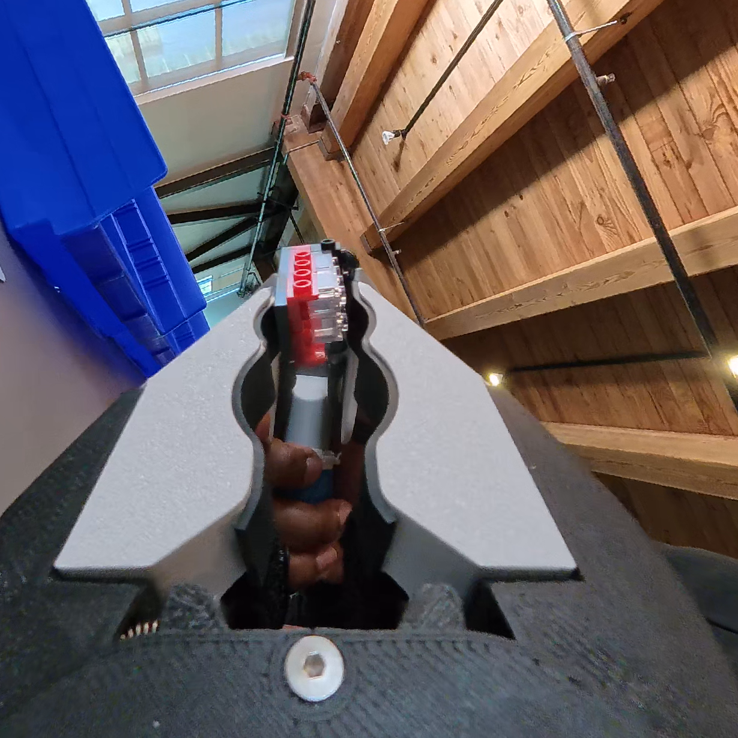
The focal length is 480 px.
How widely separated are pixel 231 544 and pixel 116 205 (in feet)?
0.90

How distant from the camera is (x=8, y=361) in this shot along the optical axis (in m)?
0.20

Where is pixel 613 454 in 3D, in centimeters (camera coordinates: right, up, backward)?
(159.2, -55.8, -349.3)

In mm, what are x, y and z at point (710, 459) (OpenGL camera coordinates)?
(1792, -468, -2865)

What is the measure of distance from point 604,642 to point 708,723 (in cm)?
1.0

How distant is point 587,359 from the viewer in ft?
12.38

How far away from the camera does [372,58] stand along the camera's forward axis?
386.0cm

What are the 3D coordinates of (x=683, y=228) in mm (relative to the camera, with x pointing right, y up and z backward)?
(1455, 673, -2445)

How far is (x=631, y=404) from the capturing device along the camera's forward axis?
3575 millimetres

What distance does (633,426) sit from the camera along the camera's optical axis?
12.034 feet

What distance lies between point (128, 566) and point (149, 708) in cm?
1.9

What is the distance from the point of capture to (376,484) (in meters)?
0.08

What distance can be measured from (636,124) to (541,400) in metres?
2.38

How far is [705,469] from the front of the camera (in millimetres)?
2890

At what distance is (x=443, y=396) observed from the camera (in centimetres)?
9.5

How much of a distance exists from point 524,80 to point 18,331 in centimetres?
313.7

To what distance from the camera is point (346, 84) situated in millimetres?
4356

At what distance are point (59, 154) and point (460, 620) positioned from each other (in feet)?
1.12
